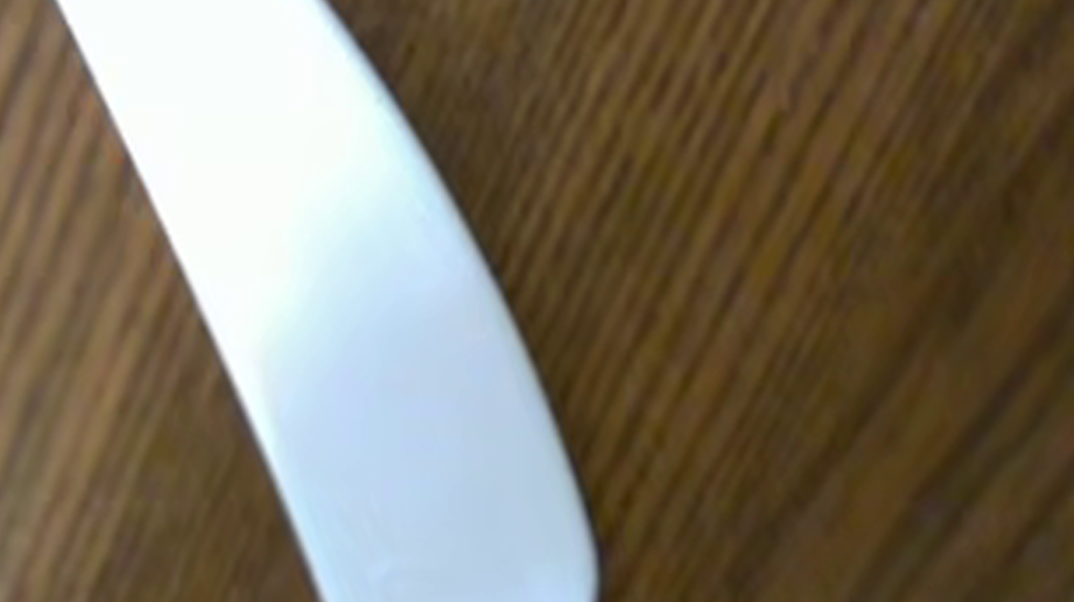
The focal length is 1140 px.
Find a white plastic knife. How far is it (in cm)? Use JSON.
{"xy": [327, 253], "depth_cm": 8.7}
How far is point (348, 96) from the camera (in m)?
0.084
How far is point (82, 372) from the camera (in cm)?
8.8
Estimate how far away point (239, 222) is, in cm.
8.5
